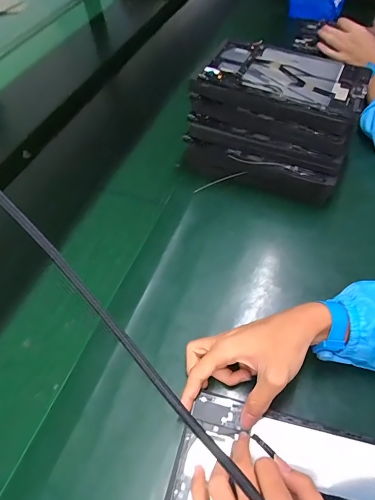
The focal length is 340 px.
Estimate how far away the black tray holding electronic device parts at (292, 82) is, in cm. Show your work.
Opposite edges: (208, 63), (365, 106)
Physical size ≈ 25.4 cm
Size in the image = √((365 − 208)² + (106 − 63)²) = 163 px
Distance = focal length × physical size / size in the image = 340 × 25.4 / 163 = 53.0 cm
